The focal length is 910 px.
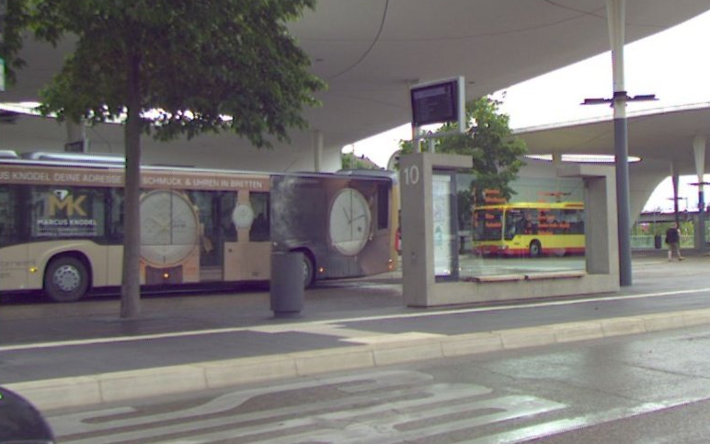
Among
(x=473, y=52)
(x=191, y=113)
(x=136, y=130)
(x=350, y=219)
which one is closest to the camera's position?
(x=191, y=113)

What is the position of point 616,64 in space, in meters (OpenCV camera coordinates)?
(6.18, -3.55, 21.41)

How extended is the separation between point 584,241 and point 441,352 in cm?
970

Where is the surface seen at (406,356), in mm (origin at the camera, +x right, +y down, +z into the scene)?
(560, 1371, 9727)

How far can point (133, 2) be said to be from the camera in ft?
39.7

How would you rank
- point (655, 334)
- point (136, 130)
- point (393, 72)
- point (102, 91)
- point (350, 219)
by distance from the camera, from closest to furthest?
point (655, 334), point (102, 91), point (136, 130), point (350, 219), point (393, 72)

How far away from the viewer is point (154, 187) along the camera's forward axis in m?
20.2

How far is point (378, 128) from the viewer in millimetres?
50815

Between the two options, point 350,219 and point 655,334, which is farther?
point 350,219

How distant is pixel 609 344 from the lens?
1096cm

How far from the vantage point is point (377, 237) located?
24223 mm

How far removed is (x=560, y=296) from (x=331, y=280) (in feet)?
32.3

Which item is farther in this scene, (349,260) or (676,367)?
(349,260)

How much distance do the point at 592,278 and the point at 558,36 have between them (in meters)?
12.0

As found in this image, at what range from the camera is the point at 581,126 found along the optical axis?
173 feet

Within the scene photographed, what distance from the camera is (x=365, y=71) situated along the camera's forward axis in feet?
107

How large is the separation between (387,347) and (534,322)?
275 centimetres

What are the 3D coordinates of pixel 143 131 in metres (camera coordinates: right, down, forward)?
(-3.76, -1.56, 16.25)

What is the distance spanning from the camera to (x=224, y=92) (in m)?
13.1

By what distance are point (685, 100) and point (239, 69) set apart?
39.6 metres

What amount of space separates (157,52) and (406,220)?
5.05m

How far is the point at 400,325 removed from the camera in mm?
11575

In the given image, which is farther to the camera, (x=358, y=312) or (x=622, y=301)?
(x=622, y=301)
